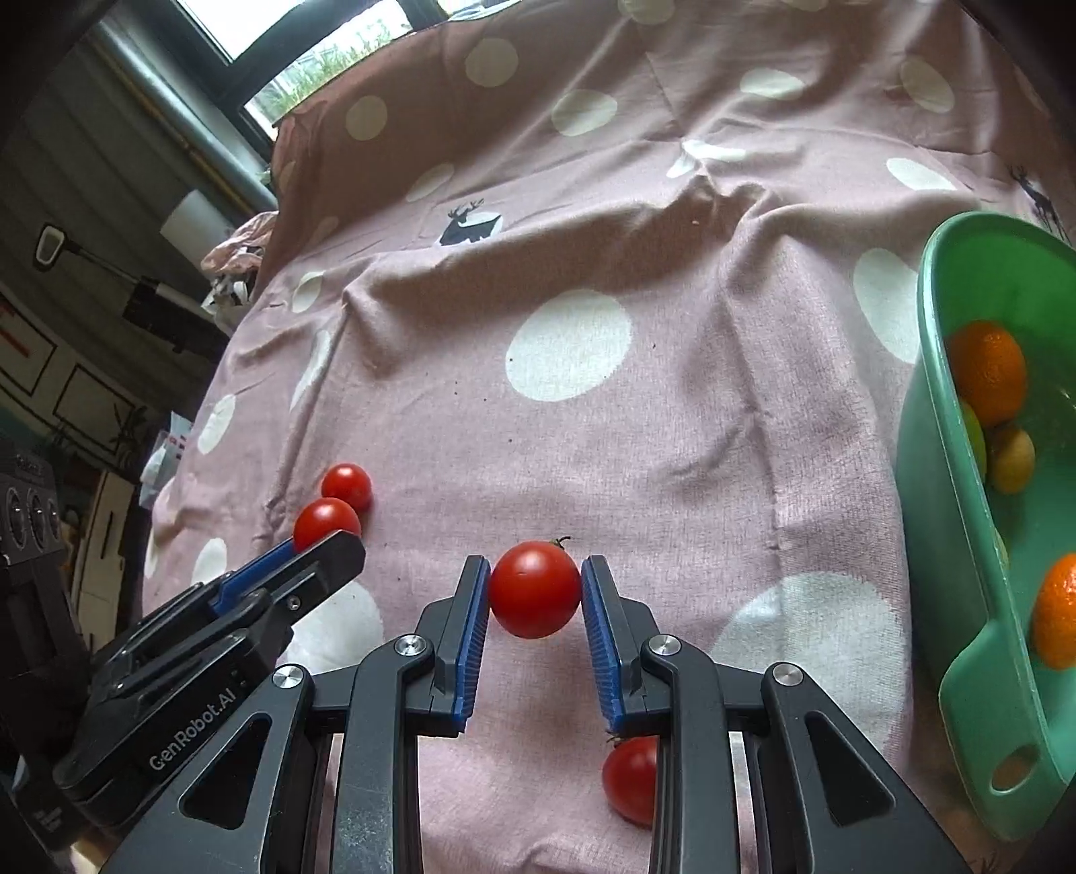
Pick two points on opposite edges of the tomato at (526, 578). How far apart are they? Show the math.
Real size ≈ 2.8 cm
Endpoints: (508, 550), (560, 628)
Apparent size = √((560 - 508)² + (628 - 550)²) = 94 px
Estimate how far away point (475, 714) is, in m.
0.14
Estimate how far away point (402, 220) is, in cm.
37.7
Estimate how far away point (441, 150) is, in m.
0.40
